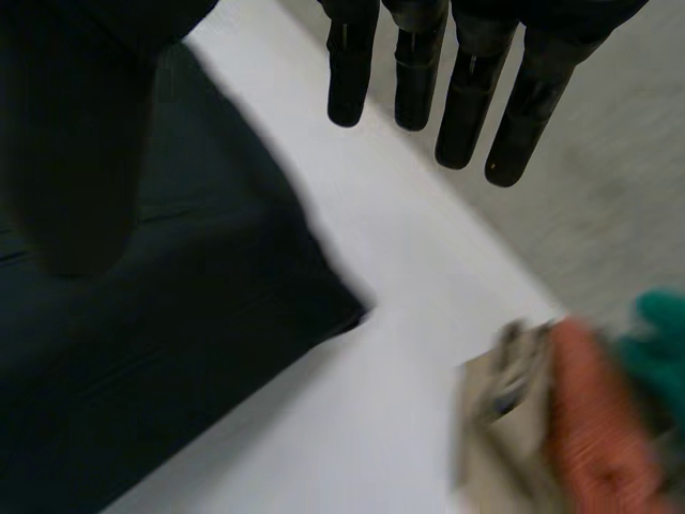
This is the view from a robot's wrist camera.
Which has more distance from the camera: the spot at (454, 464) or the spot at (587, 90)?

spot at (587, 90)

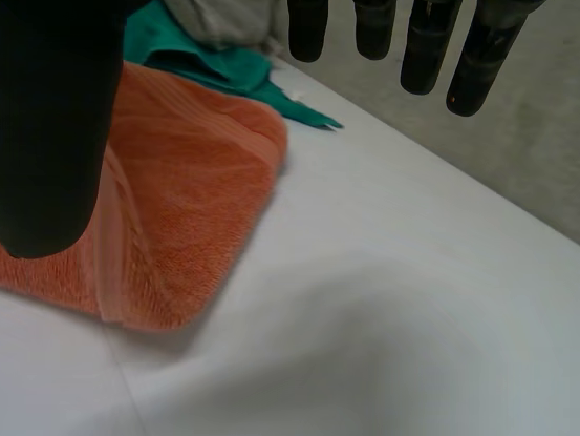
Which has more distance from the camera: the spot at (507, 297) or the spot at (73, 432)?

spot at (507, 297)

